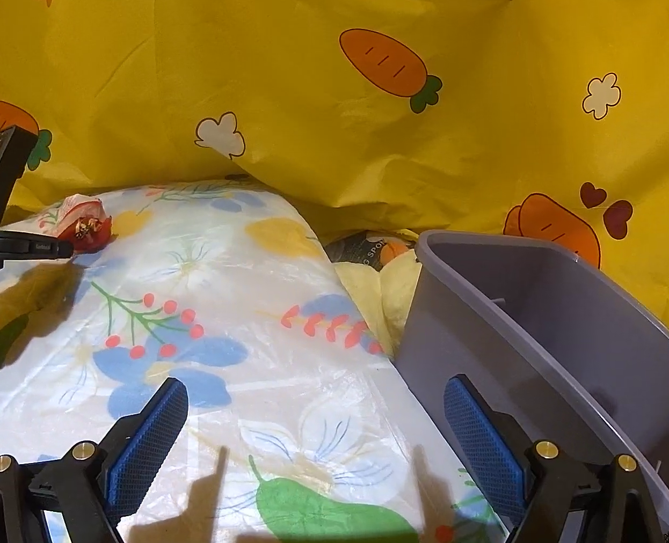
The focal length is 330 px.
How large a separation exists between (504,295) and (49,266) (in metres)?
0.454

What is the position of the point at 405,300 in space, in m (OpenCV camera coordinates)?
(0.076, 0.030, 0.347)

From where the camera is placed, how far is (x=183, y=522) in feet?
0.354

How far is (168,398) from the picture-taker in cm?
9.0

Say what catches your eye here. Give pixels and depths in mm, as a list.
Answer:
- yellow plush toy (396, 274): 379 mm
- floral cushion (262, 274): 268 mm
- grey bin (450, 328): 163 mm

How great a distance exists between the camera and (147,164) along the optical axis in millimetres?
349

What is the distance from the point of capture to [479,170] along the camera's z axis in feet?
1.558

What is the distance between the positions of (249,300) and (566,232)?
401 millimetres

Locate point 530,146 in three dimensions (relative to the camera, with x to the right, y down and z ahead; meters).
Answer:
(0.274, -0.178, 0.381)

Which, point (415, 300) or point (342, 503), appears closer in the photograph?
point (342, 503)

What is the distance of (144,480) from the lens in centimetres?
6.6

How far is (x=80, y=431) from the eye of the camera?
0.429 ft

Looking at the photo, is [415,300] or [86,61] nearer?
[415,300]

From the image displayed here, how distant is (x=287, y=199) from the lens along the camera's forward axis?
44.6cm

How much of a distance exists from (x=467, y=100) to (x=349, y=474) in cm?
50.7

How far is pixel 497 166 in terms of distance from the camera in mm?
444

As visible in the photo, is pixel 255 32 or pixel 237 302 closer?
pixel 237 302

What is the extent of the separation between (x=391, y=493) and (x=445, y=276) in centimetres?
11.2
